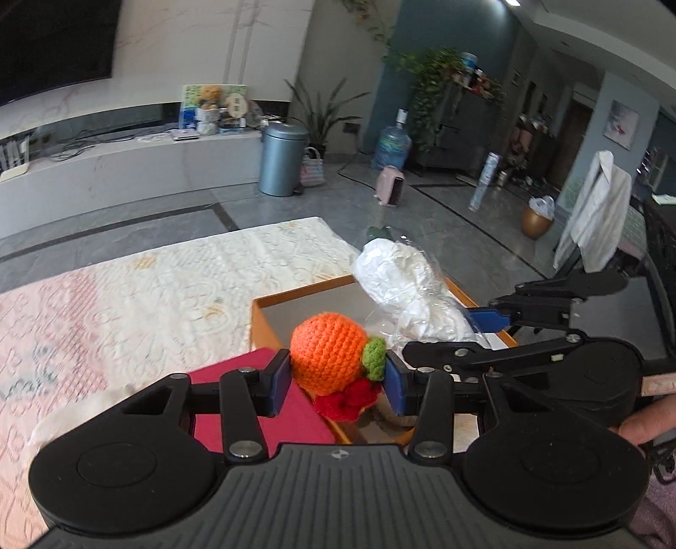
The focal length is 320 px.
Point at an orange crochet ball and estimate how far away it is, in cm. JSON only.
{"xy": [327, 346], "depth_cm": 13.3}
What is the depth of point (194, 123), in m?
1.502
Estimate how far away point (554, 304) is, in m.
0.156
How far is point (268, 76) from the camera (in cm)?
161.1
